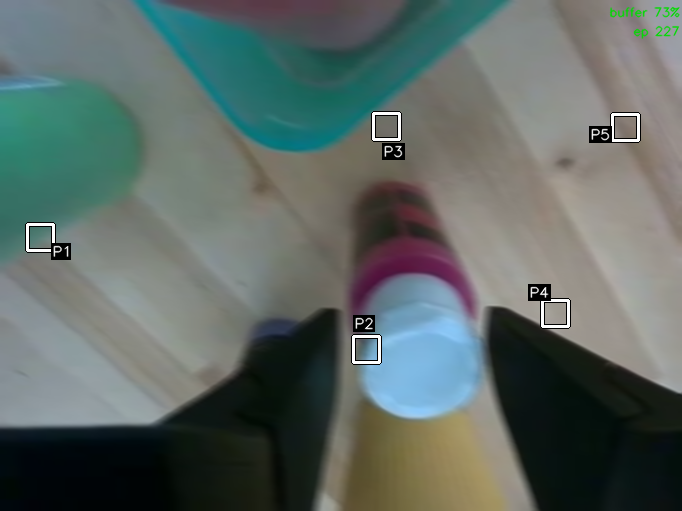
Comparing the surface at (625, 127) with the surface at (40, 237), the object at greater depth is the surface at (625, 127).
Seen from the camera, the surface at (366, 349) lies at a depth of 3.8 inches.
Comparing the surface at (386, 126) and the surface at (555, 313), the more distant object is the surface at (555, 313).
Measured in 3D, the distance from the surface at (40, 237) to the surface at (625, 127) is 7.9 inches.
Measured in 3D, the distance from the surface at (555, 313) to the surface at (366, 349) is 5.4 inches.
